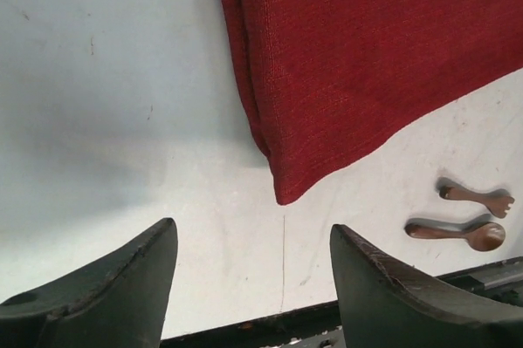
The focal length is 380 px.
Query: How far am I from the spoon seen at column 485, row 238, measured at the fingertips?
Result: approximately 30.9 cm
Query: Measure the sideways offset of the fork seen at column 498, row 200 from the jaws.
Result: right: 23.2 cm
Query: lateral offset of the cloth seen at column 361, row 51 from the gripper fingers?
Result: right: 5.3 cm
Query: Range to the fork seen at column 498, row 200?
Result: approximately 35.5 cm
